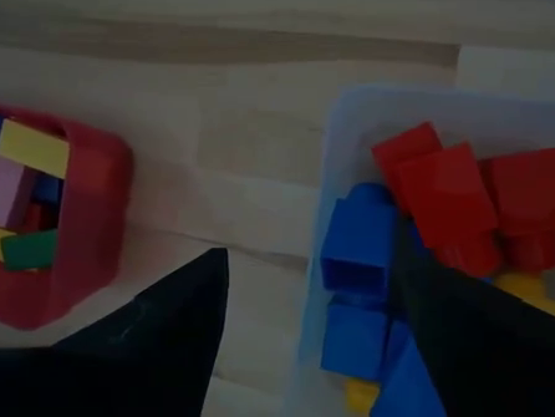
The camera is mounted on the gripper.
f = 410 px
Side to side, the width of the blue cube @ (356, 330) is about 0.029m.
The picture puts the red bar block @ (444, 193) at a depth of 0.178m.
